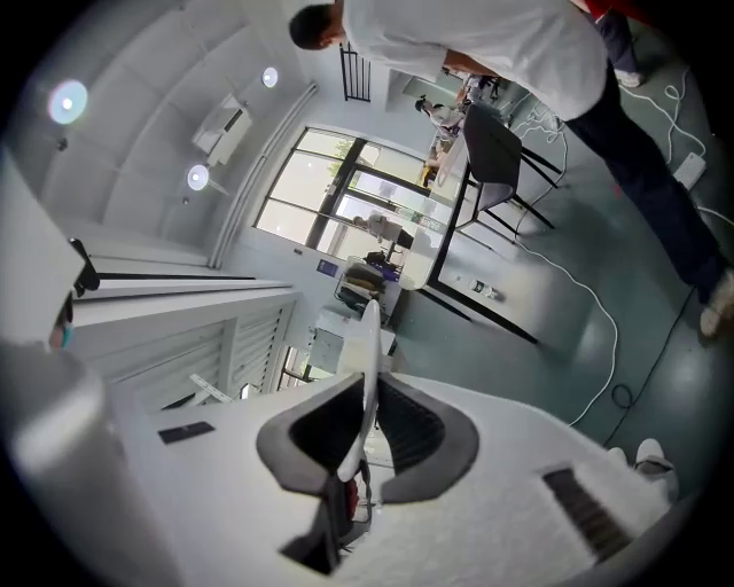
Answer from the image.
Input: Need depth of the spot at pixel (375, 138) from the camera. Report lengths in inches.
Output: 151.0 inches
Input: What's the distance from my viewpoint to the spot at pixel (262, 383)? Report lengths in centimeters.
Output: 414.2 centimeters
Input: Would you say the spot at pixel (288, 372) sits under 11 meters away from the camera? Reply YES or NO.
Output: YES
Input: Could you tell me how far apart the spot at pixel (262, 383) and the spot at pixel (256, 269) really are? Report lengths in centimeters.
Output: 320.2 centimeters
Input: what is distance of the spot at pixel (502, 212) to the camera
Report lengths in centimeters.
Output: 132.4 centimeters
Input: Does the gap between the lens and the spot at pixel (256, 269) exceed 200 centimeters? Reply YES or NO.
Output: YES
